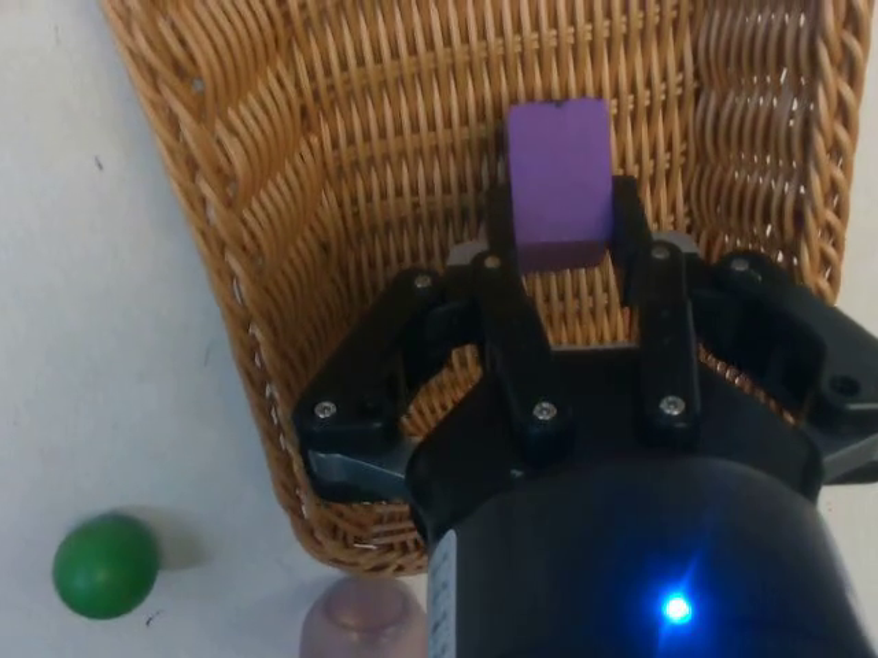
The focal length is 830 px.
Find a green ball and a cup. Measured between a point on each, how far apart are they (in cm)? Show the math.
Green ball: pixel (103, 565), depth ~ 36.1 cm
Cup: pixel (365, 620), depth ~ 41.9 cm
Difference across the image ~ 11.5 cm
Depth difference = 41.9 - 36.1 = 5.8 cm
Total distance = sqrt(difference across the image**2 + depth difference**2) = sqrt(11.5**2 + 5.8**2) = 12.9 cm
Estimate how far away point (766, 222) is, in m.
0.27
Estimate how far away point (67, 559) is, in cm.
36.2
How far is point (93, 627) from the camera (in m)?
0.43
